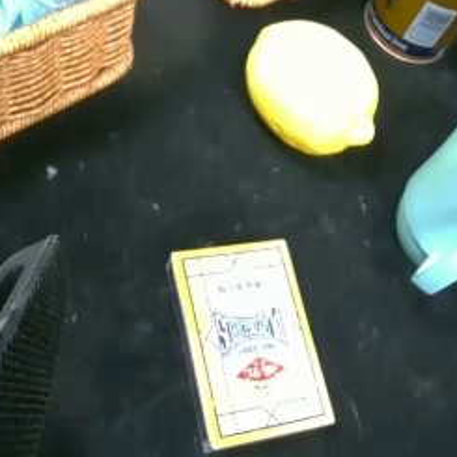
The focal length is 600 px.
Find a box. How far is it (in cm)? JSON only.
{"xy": [250, 342], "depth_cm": 29.1}
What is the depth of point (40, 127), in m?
0.33
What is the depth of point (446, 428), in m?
0.32
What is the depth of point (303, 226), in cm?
34.5
